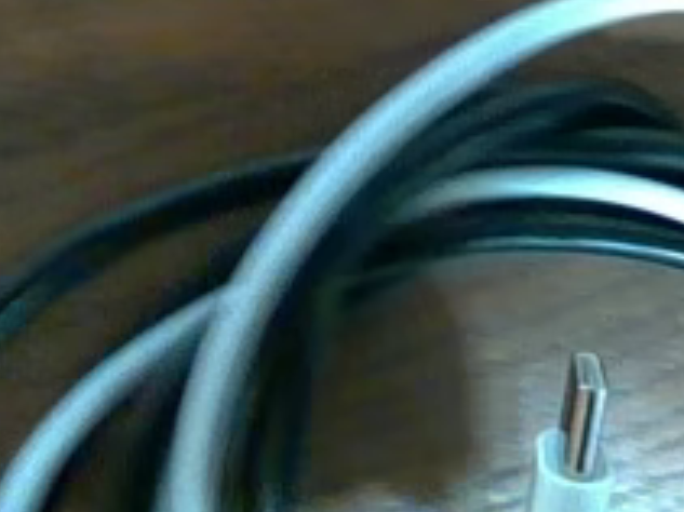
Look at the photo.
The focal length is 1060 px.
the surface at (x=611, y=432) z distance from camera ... 11.6 cm
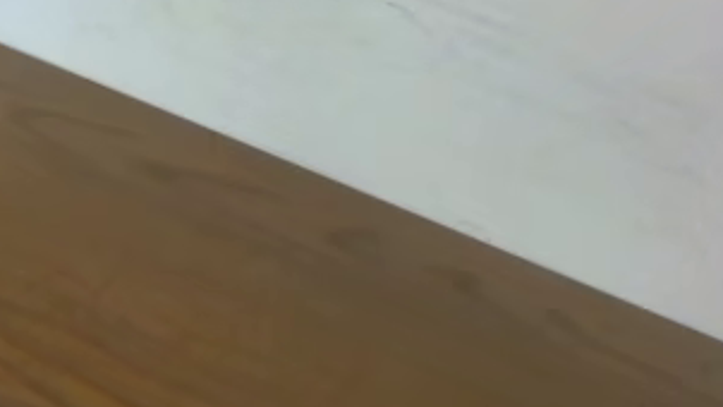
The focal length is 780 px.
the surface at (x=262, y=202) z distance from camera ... 53.7 cm
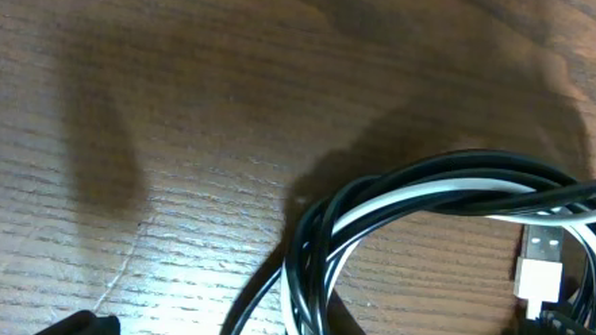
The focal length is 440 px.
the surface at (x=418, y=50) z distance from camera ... 12.9 cm
